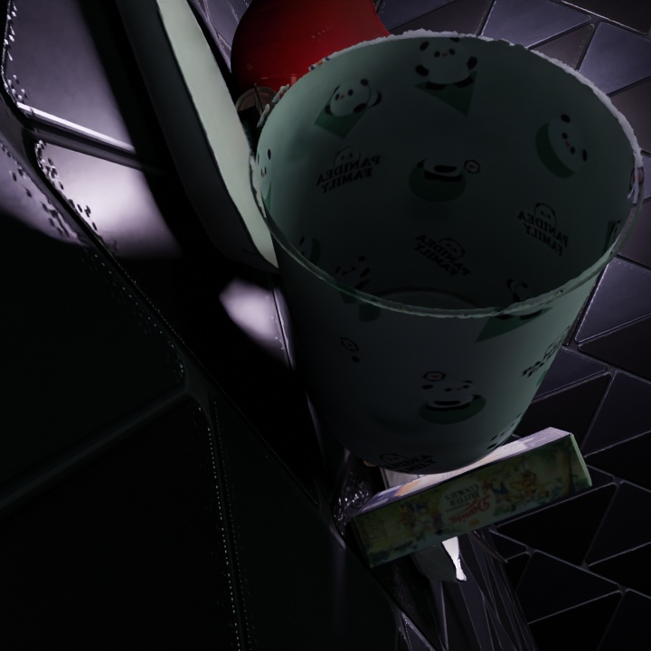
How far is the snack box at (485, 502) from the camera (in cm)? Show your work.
Opposite edges: (359, 538), (581, 454)
Actual span ~ 20.1 cm
Apparent span = sqrt((581 - 359)**2 + (538 - 454)**2) = 237 px
Focal length ~ 830 px
Distance = focal length * actual span / apparent span = 830 * 20.1 / 237 = 70.4 cm
